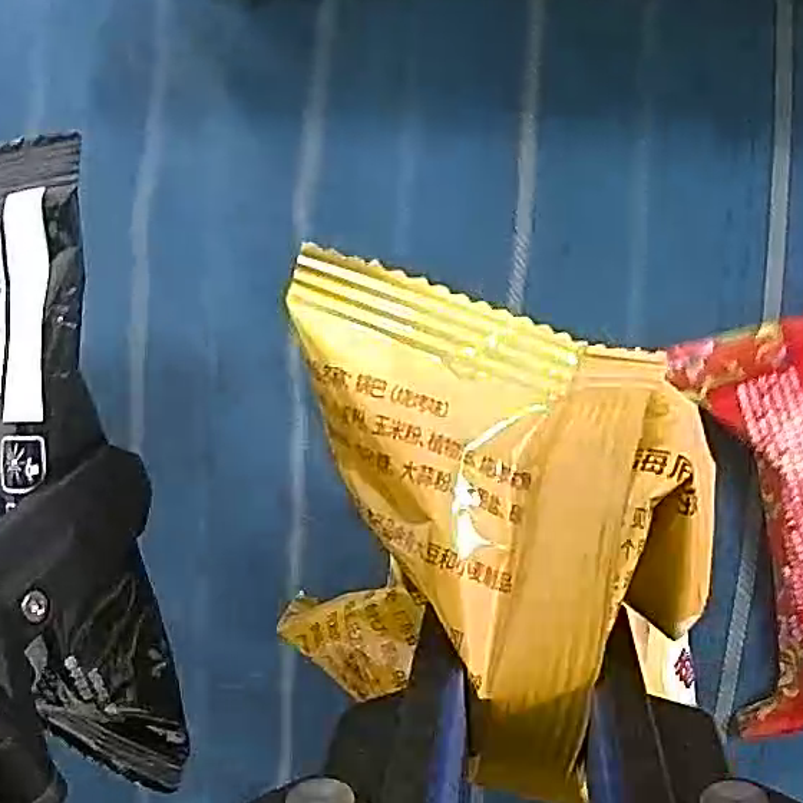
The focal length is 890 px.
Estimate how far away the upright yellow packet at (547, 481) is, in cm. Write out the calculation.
Real span ≈ 4.1 cm
Opposite edges: (385, 551), (700, 416)
Apparent span = sqrt((700 - 385)^2 + (551 - 416)^2) = 343 px
Depth = focal length * real span / apparent span = 890 * 4.1 / 343 = 10.6 cm
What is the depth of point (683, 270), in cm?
21.5
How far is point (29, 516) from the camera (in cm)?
12.0
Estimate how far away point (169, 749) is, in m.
0.147
